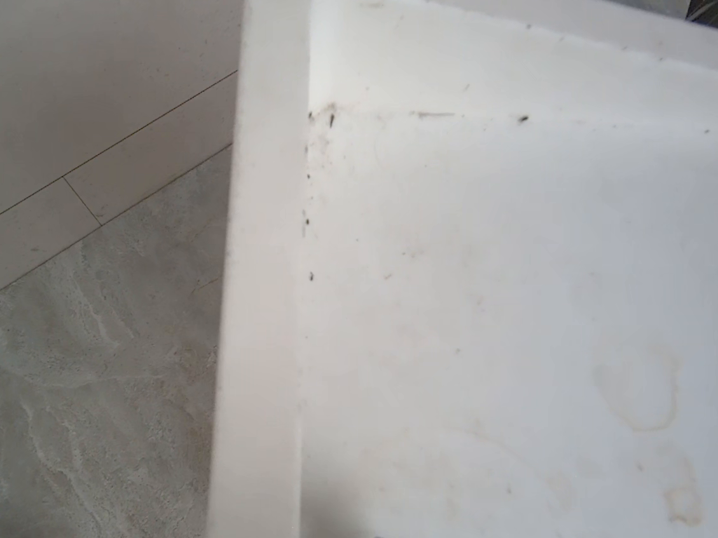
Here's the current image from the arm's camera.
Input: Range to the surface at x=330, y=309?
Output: 4.4 inches.
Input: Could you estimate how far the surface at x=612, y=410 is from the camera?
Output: 4.6 inches.
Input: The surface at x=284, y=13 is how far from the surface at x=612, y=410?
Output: 4.8 inches.
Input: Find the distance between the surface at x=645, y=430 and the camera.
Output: 4.6 inches.
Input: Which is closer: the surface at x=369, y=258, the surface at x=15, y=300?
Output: The surface at x=369, y=258.
